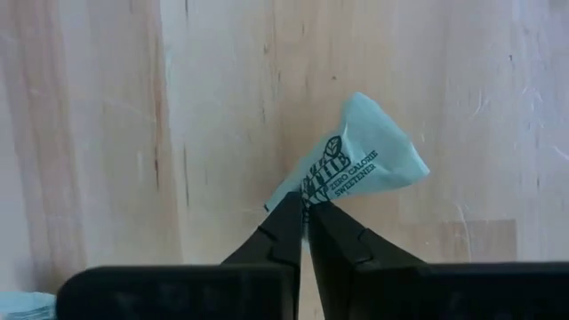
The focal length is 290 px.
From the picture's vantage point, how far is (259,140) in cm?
11.6

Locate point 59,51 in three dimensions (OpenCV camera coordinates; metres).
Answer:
(-0.094, -0.045, 0.121)

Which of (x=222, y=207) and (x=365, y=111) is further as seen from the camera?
(x=222, y=207)

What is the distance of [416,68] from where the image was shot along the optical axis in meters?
0.109

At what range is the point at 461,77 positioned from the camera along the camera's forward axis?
10.8 cm

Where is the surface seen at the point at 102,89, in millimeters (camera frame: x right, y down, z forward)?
(-75, -29, 120)

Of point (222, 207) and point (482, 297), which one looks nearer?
point (482, 297)

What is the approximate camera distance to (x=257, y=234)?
72 millimetres

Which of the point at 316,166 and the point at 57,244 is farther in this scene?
the point at 57,244

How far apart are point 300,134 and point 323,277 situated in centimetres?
5.4

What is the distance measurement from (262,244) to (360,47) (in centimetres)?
8.3

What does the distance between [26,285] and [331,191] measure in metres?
0.142

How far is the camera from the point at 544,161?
107 millimetres

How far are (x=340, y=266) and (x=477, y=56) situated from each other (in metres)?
0.094

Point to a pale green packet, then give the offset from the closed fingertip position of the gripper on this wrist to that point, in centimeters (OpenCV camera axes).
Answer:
(350, 173), offset (1.1, -1.4, -1.6)

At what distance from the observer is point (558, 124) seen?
0.346 feet

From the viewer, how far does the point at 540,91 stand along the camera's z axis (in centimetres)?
10.5

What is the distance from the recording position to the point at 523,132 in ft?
0.351
